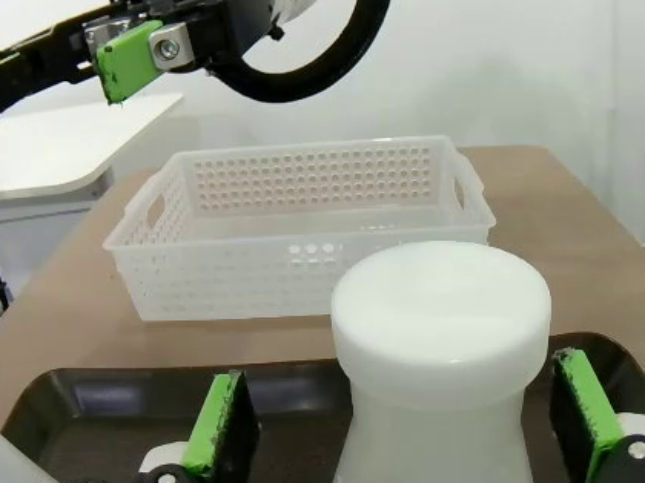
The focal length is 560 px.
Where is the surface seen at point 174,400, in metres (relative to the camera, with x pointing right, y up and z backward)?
(-0.089, -0.095, -0.315)

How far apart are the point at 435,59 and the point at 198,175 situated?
0.890 meters

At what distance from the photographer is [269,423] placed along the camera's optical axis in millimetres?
307

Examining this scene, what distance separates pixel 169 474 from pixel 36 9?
5.260ft

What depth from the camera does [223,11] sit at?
0.709 ft

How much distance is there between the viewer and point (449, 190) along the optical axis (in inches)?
19.52

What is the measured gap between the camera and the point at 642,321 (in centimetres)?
35.4

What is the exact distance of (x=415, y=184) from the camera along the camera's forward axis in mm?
566

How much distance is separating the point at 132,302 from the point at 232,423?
0.327 meters

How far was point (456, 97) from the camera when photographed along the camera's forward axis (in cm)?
130.6

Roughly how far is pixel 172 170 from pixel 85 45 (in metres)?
0.292

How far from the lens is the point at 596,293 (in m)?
0.389

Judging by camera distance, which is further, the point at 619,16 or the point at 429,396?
the point at 619,16

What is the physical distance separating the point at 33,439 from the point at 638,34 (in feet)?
4.710

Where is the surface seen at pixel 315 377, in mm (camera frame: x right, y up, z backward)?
(-5, -80, -320)

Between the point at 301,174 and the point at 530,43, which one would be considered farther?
the point at 530,43

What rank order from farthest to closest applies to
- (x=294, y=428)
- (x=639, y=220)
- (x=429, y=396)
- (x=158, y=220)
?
1. (x=639, y=220)
2. (x=158, y=220)
3. (x=294, y=428)
4. (x=429, y=396)

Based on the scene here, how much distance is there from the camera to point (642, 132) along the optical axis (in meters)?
1.275

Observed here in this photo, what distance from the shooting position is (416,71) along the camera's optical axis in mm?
1288

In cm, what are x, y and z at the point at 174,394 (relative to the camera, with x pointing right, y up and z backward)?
(-8.9, -9.1, -31.5)

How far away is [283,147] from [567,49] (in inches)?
38.66

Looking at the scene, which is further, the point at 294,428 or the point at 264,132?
the point at 264,132

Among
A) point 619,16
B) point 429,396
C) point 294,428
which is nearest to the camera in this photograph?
point 429,396
